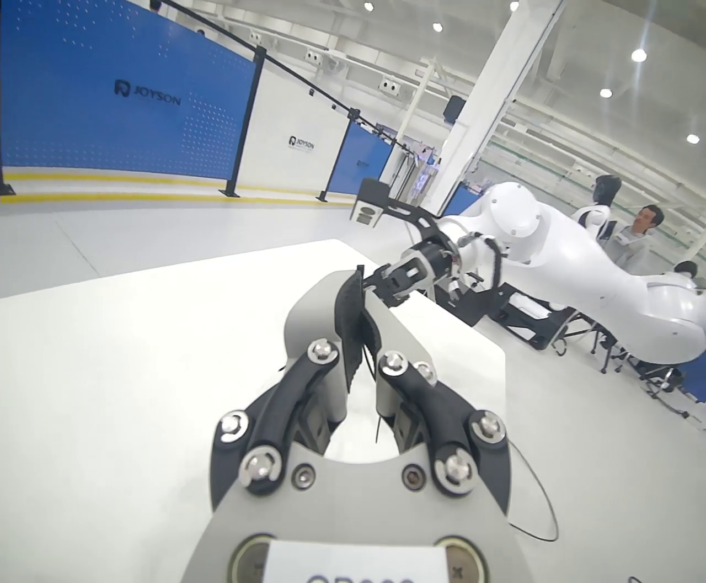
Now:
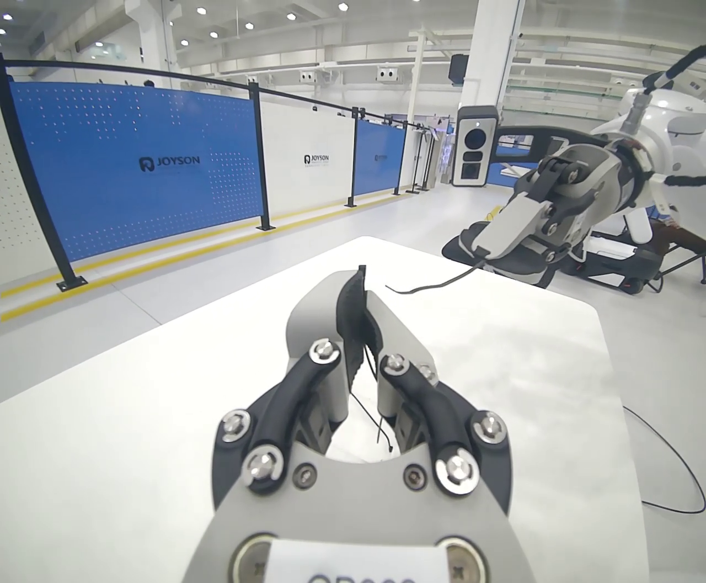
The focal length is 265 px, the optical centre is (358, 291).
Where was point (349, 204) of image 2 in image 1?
[321, 198]
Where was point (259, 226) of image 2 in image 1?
[222, 190]
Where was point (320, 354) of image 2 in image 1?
moved
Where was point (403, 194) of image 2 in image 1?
hidden
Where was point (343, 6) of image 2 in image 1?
[369, 6]
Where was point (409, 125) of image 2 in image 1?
[397, 143]
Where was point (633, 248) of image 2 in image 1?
[548, 312]
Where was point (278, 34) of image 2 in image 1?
[296, 4]
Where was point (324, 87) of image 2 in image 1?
[326, 73]
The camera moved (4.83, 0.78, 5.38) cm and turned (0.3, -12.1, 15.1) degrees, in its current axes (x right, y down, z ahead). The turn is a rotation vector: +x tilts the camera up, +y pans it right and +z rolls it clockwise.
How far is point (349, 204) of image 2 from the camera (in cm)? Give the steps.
Match in image 1: (321, 198)
Lens distortion: small
Without the rotation = (321, 198) rotated by (-0.3, 12.1, -15.1) degrees = (354, 206)
Parallax in x = 354 - 349 = 5 px, too small to triangulate
Depth by eye ≈ 353.2 cm
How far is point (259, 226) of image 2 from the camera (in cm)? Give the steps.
Match in image 1: (222, 190)
Lens distortion: small
Without the rotation = (222, 190) rotated by (-0.3, 12.1, -15.1) degrees = (267, 229)
Parallax in x = 267 - 259 = 8 px, too small to triangulate
Depth by eye ≈ 250.4 cm
